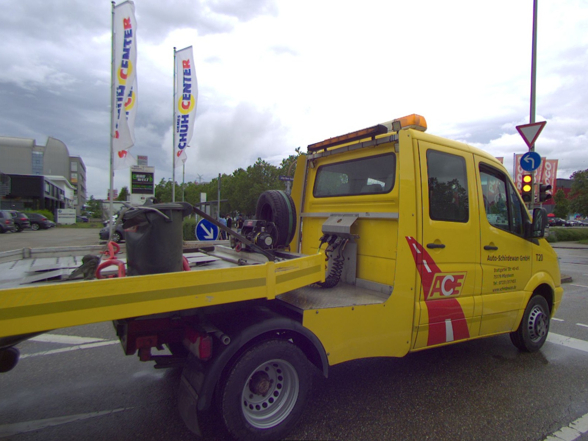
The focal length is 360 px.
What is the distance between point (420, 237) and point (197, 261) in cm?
192

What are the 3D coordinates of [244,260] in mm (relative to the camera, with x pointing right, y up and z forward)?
(-416, -320, 3042)

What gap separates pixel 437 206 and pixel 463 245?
48cm

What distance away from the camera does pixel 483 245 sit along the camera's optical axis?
3.61 meters

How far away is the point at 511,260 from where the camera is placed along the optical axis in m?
3.96

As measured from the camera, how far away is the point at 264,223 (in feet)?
11.0

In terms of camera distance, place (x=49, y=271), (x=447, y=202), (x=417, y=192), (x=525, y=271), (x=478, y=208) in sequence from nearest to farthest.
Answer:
(x=49, y=271), (x=417, y=192), (x=447, y=202), (x=478, y=208), (x=525, y=271)

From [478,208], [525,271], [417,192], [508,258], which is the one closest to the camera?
[417,192]

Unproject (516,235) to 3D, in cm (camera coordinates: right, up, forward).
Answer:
(255, -16, 409)

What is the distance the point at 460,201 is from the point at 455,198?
9 cm

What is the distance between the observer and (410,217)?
3.16 metres

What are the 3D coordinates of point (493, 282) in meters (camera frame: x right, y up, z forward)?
(2.11, -0.63, 3.78)

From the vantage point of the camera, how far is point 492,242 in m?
3.79

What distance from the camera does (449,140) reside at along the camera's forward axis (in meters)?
3.57

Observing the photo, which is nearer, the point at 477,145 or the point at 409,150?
the point at 409,150

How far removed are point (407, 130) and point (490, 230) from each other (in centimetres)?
146

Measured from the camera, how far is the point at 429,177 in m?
3.22

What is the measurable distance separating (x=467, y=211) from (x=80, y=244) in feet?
12.5

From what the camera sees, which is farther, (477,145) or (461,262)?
(477,145)

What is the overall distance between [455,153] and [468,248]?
0.92 m

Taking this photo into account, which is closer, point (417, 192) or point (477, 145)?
point (417, 192)

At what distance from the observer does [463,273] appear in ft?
11.5

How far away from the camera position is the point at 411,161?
3.21m
